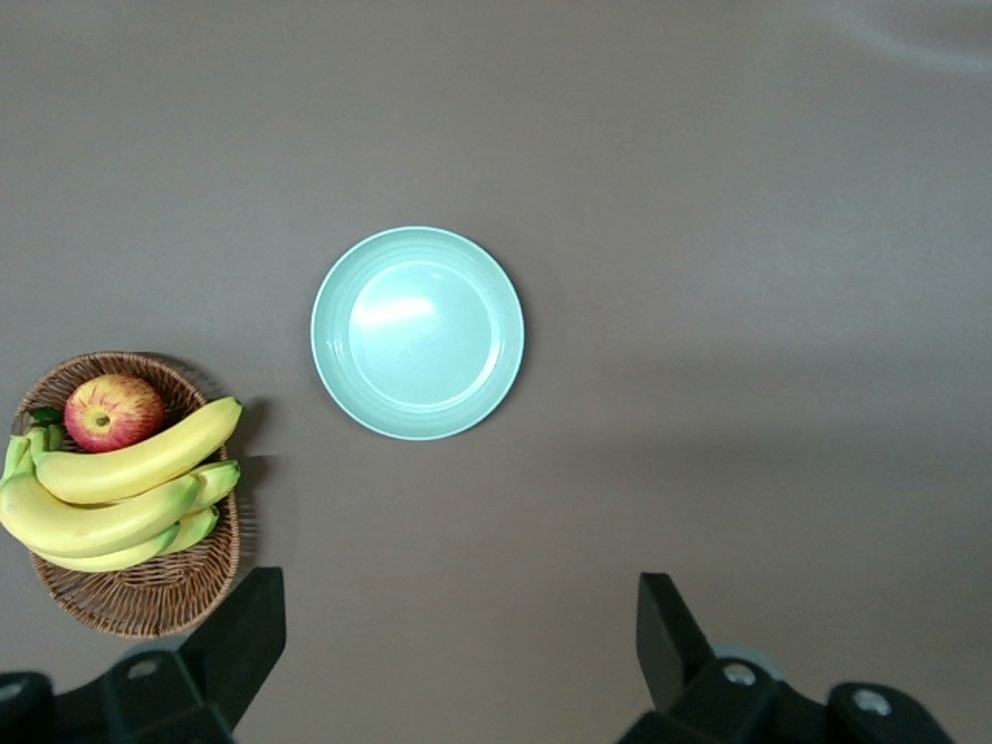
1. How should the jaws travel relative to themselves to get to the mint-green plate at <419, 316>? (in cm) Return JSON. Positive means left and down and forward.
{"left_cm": 6.8, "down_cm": -8.5, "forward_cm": 42.0}
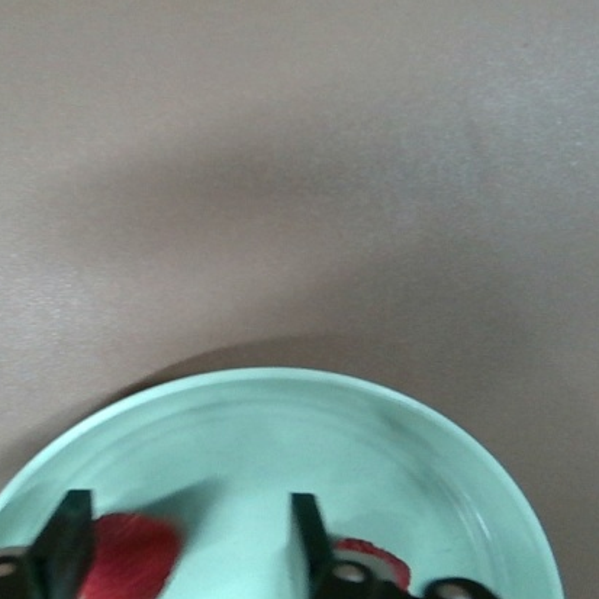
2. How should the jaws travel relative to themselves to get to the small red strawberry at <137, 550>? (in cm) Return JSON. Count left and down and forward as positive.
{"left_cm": 1.6, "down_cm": 0.4, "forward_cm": 0.1}
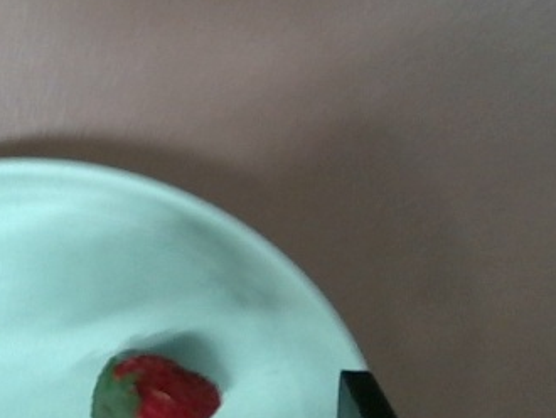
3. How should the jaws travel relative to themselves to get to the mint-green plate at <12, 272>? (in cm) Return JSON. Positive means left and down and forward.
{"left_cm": 4.1, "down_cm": -2.7, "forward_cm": 3.0}
